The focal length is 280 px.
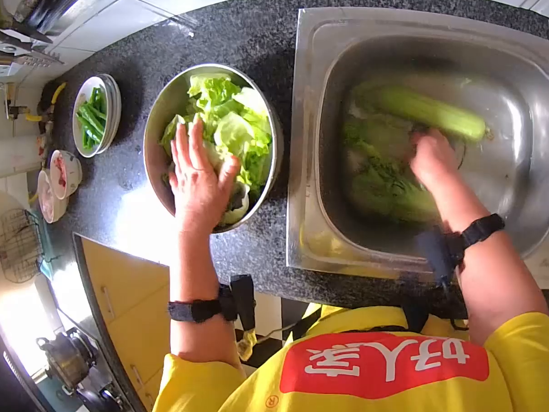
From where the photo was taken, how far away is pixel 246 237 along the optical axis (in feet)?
1.507

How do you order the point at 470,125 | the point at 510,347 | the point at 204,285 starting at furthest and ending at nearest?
the point at 470,125, the point at 204,285, the point at 510,347

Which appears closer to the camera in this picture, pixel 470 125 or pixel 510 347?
pixel 510 347

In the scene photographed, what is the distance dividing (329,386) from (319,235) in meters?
0.232

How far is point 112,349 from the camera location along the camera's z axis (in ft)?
2.838

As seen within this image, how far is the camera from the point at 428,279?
361mm

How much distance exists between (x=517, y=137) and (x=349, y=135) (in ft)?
1.045

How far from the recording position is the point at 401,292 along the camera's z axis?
379mm

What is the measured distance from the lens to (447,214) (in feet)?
1.013

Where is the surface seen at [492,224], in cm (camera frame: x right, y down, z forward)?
(25.2, 2.2, 25.4)

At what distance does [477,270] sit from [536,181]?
9.83 inches

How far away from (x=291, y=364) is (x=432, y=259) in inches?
7.98

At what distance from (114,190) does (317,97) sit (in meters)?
0.508

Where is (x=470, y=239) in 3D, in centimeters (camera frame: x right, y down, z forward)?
(22.1, 3.8, 26.2)

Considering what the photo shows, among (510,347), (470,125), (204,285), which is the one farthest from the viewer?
(470,125)

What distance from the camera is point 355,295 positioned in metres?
0.405

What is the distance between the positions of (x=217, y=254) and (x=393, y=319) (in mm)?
314

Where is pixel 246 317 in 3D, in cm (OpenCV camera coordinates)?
(-4.0, 14.4, 34.5)

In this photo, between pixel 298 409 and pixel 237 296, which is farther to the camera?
pixel 237 296

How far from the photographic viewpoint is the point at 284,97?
0.383 meters

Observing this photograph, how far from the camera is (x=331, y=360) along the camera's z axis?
0.225 metres

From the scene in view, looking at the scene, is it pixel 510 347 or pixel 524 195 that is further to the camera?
pixel 524 195

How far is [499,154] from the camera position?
1.224 feet
